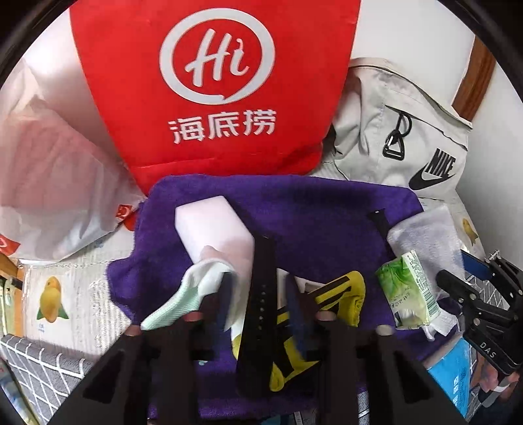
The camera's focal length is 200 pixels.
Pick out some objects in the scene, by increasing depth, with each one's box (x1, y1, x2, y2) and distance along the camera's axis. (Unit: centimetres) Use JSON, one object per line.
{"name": "light green cloth", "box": [141, 258, 234, 331], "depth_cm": 12.1}
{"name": "yellow black glove", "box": [232, 271, 365, 392], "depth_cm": 13.1}
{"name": "green tissue pack", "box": [376, 250, 440, 330], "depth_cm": 14.9}
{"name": "white sponge block", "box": [175, 196, 254, 334], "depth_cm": 17.0}
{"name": "purple towel", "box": [107, 175, 448, 419], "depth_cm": 21.4}

